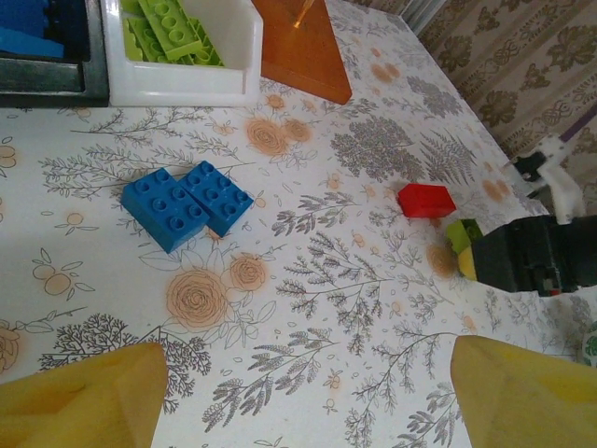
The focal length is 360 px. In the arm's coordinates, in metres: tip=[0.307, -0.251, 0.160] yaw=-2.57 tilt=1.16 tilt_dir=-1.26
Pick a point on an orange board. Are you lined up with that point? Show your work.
Orange board: pixel (303, 51)
Going straight down, the gripper lands at: (177, 427)
Offset right in the image ≈ 0.062 m
Offset up in the image ≈ 0.385 m
Image right, in the arm's axes = (cos(yaw), sin(yaw)) = (cos(-2.57), sin(-2.57)) = (-0.841, -0.541)
Image up, in the arm's axes = (-sin(yaw), cos(yaw)) = (0.541, -0.841)
Move = offset right · image right + offset up · image up = 0.062 · (-0.841, -0.541) + 0.385 · (0.541, -0.841) = (0.156, -0.357) m
Target = tip + move = (0.307, -0.251) + (0.156, -0.357) = (0.463, -0.608) m
Distance to move = √(0.156² + (-0.357)²) = 0.390 m
Lined up (within 0.02 m)? 0.390 ≥ 0.02, so no
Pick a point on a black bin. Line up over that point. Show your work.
Black bin: pixel (47, 86)
Going straight down, the gripper lands at: (177, 427)
Offset right in the image ≈ -0.121 m
Offset up in the image ≈ 0.169 m
Image right, in the arm's axes = (cos(yaw), sin(yaw)) = (cos(-2.57), sin(-2.57)) = (-0.841, -0.541)
Image up, in the arm's axes = (-sin(yaw), cos(yaw)) = (0.541, -0.841)
Move = offset right · image right + offset up · image up = -0.121 · (-0.841, -0.541) + 0.169 · (0.541, -0.841) = (0.193, -0.077) m
Target = tip + move = (0.307, -0.251) + (0.193, -0.077) = (0.500, -0.328) m
Distance to move = √(0.193² + (-0.077)²) = 0.208 m
Lined up to begin with (within 0.02 m)? 0.208 ≥ 0.02, so no
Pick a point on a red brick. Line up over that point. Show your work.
Red brick: pixel (426, 200)
Going straight down, the gripper lands at: (177, 427)
Offset right in the image ≈ 0.212 m
Offset up in the image ≈ 0.221 m
Image right, in the arm's axes = (cos(yaw), sin(yaw)) = (cos(-2.57), sin(-2.57)) = (-0.841, -0.541)
Image up, in the arm's axes = (-sin(yaw), cos(yaw)) = (0.541, -0.841)
Move = offset right · image right + offset up · image up = 0.212 · (-0.841, -0.541) + 0.221 · (0.541, -0.841) = (-0.059, -0.301) m
Target = tip + move = (0.307, -0.251) + (-0.059, -0.301) = (0.248, -0.552) m
Distance to move = √((-0.059)² + (-0.301)²) = 0.307 m
Lined up to begin with (within 0.02 m)? 0.307 ≥ 0.02, so no
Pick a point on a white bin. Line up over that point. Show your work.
White bin: pixel (178, 89)
Going straight down, the gripper lands at: (177, 427)
Offset right in the image ≈ -0.051 m
Offset up in the image ≈ 0.212 m
Image right, in the arm's axes = (cos(yaw), sin(yaw)) = (cos(-2.57), sin(-2.57)) = (-0.841, -0.541)
Image up, in the arm's axes = (-sin(yaw), cos(yaw)) = (0.541, -0.841)
Move = offset right · image right + offset up · image up = -0.051 · (-0.841, -0.541) + 0.212 · (0.541, -0.841) = (0.158, -0.151) m
Target = tip + move = (0.307, -0.251) + (0.158, -0.151) = (0.465, -0.402) m
Distance to move = √(0.158² + (-0.151)²) = 0.219 m
Lined up to begin with (within 0.02 m)? 0.219 ≥ 0.02, so no
